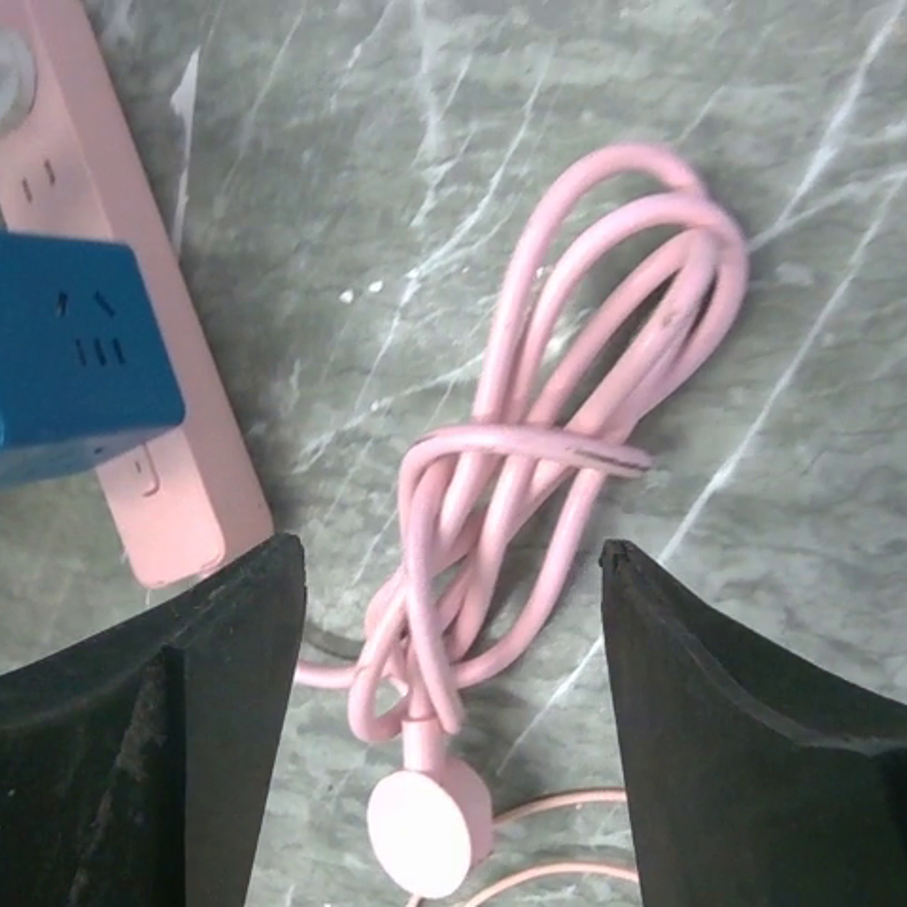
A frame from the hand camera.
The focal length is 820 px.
<question>Should a gripper that must stay clear of the pink plug block at [186, 499] avoid moving right from the blue cube at [34, 301], as seen by the camera?
[A] no
[B] yes</question>
<answer>B</answer>
<question>After turning the image a quarter turn clockwise, would the pink plug block at [186, 499] sit below or above the blue cube at [34, 301]?
[A] above
[B] below</question>
<answer>B</answer>
